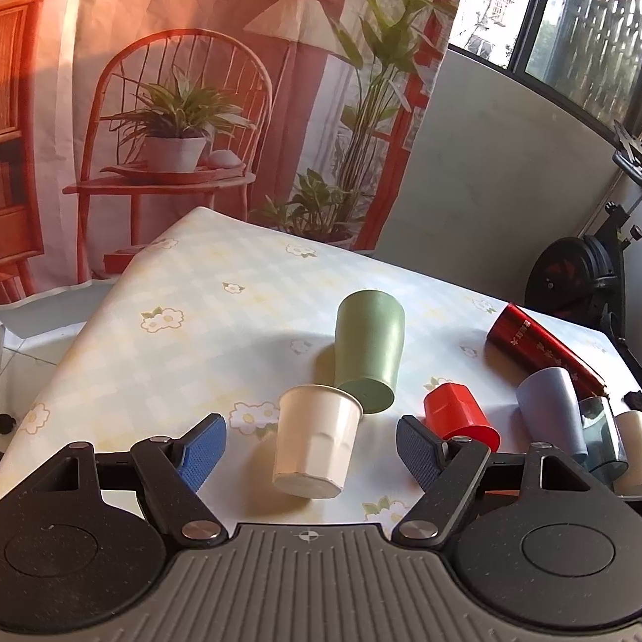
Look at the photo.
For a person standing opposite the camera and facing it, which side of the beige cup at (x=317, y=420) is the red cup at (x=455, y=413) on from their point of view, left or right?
left
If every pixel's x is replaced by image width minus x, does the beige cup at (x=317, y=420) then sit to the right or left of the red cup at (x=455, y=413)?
right
